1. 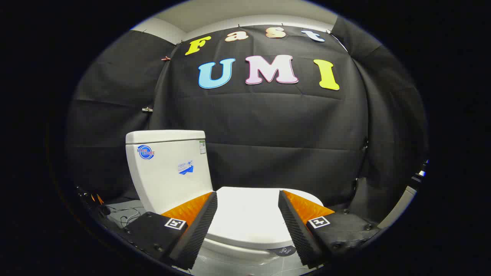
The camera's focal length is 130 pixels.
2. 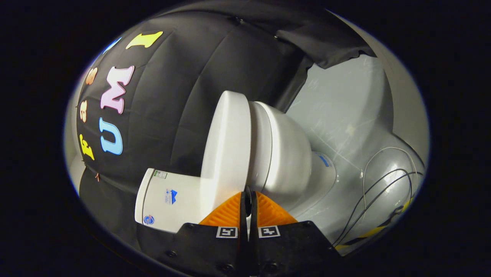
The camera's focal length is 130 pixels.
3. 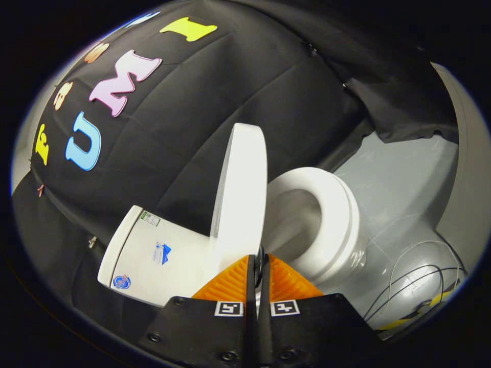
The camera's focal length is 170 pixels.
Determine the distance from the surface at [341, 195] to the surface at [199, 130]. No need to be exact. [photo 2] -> Approx. 77 cm.
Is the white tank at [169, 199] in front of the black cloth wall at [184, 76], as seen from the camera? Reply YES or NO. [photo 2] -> YES.
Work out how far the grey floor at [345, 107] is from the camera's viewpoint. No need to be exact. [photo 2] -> Approx. 39 cm.
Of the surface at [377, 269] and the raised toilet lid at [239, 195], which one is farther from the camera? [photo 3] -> The surface at [377, 269].
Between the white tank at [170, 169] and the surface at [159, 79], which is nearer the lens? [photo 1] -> The white tank at [170, 169].
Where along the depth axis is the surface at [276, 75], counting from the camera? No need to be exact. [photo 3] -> Approx. 57 cm.
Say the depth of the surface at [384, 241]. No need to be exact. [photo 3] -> Approx. 39 cm.
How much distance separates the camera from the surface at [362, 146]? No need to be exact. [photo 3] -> Approx. 72 cm.
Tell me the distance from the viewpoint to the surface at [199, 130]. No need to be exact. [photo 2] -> Approx. 69 cm.
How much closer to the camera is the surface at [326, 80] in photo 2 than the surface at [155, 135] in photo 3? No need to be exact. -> 12 cm.
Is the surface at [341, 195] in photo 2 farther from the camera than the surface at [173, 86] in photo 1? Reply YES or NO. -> NO.
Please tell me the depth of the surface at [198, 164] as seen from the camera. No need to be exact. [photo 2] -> Approx. 80 cm.
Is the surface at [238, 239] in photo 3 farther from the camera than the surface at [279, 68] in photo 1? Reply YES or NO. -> NO.
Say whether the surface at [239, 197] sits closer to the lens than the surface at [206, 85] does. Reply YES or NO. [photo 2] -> YES.
